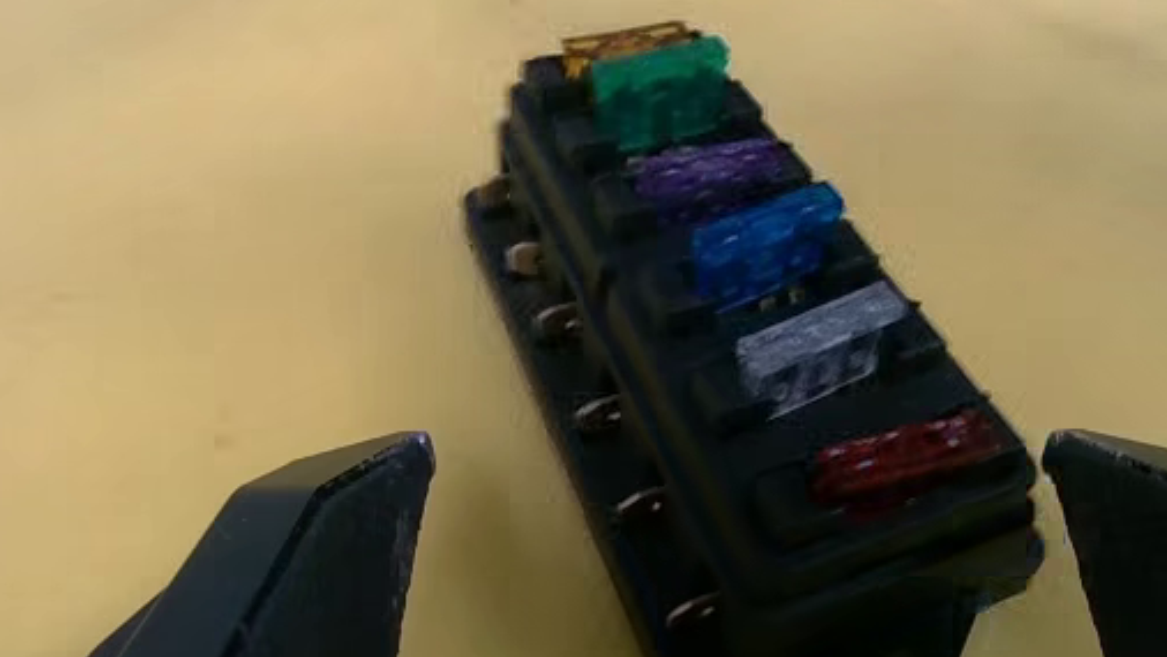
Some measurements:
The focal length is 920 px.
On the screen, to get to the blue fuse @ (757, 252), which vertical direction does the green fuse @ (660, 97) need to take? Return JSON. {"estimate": "down"}
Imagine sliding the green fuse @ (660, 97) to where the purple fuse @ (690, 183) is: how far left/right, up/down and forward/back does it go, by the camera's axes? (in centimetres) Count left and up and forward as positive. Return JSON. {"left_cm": -0.4, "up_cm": -1.6, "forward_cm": -1.3}
